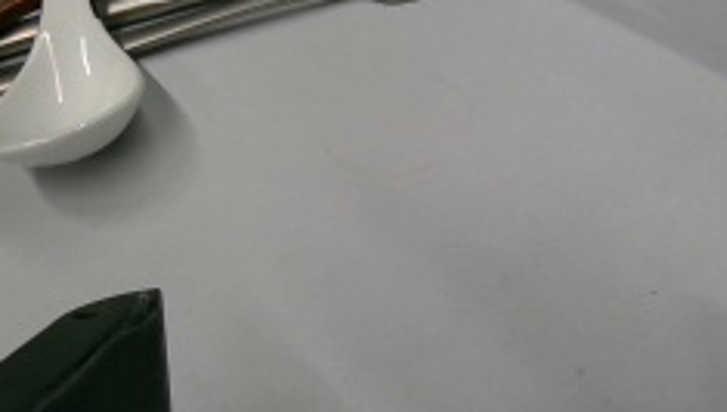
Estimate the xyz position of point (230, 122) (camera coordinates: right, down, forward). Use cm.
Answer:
(-3.6, -2.2, 18.6)

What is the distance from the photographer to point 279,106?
187 mm

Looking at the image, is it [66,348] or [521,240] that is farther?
[521,240]

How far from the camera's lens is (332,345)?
0.437 feet

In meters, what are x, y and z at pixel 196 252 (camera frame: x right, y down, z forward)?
(-0.038, 0.011, 0.156)

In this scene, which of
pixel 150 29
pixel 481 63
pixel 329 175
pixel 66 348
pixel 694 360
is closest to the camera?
pixel 66 348

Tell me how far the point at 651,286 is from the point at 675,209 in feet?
0.072

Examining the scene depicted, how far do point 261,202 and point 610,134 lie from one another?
0.085 metres

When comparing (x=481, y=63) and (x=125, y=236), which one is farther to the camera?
(x=481, y=63)

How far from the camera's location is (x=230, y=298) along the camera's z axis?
146 millimetres

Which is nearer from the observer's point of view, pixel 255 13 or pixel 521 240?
pixel 521 240

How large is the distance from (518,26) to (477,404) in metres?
0.118

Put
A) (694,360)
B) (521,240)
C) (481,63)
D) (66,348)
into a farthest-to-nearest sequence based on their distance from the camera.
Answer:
(481,63), (521,240), (694,360), (66,348)

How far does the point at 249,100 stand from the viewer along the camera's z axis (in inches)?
7.53

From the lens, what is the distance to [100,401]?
7.0cm

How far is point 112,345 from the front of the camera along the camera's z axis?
73 millimetres

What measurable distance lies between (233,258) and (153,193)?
0.033m

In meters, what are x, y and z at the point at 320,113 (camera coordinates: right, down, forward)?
(-0.011, -0.024, 0.183)

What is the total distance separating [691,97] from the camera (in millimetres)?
164

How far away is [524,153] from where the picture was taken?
16.1 cm

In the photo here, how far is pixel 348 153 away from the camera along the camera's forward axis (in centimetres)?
17.0

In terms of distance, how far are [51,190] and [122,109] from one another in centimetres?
3.2

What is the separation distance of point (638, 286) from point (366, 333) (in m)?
0.055
